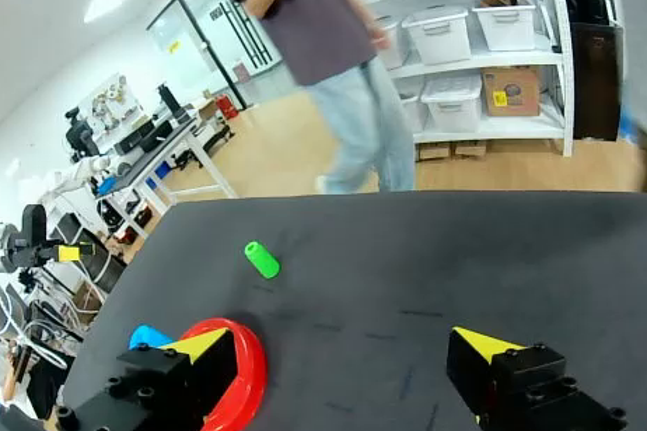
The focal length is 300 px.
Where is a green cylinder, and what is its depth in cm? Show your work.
Position in the image: (258, 253)
Edge pixels: (248, 243), (275, 275)
Span in pixels = sqrt((275 - 248)^2 + (275 - 243)^2) = 42 px
True span: about 5.9 cm
Distance = focal length * true span / span in pixels = 300 * 5.9 / 42 = 42.1 cm
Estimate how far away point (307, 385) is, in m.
0.28
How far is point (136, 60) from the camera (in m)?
3.21
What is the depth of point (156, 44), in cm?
326.2
